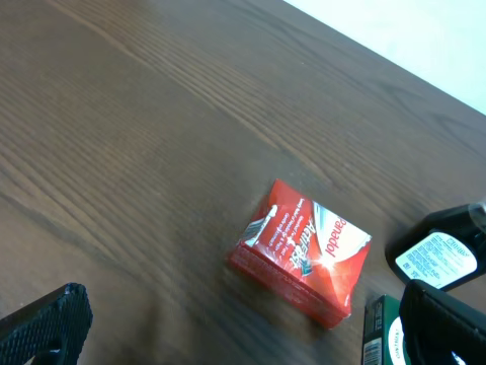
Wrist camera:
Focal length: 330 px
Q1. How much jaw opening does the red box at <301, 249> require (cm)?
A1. 8.1cm

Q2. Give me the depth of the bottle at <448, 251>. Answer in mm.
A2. 231mm

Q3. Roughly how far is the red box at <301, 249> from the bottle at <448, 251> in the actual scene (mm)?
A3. 108mm

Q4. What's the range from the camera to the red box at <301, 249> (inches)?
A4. 8.6in

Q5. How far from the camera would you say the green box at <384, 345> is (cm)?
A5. 20.4cm

